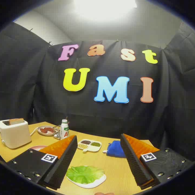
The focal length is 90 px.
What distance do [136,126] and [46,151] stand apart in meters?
0.83

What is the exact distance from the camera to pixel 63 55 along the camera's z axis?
3.117ft

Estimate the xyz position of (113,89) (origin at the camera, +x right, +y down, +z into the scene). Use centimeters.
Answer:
(14.5, -8.9, 80.7)

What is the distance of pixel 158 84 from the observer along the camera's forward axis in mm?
713

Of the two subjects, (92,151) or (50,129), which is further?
(50,129)

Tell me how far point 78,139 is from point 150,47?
1.37 metres

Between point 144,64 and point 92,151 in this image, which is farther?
point 144,64

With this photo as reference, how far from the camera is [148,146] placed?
0.275 feet

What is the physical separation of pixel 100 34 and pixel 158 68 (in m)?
1.46

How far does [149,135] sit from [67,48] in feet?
5.13

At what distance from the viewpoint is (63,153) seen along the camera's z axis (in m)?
0.08

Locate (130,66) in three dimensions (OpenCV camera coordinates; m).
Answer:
(0.327, -0.362, 0.787)

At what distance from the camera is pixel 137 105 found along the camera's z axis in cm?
74.8

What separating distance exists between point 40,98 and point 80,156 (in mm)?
922

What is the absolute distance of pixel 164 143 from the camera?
0.60 metres

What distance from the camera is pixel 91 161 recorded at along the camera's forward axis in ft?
1.15

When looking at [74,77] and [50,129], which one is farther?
[74,77]

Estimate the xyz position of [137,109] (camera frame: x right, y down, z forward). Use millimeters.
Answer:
(371, 125, 745)

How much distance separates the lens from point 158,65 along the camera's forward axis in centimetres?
71.5

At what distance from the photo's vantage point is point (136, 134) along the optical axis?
72.4 centimetres

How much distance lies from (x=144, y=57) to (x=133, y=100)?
0.56 metres
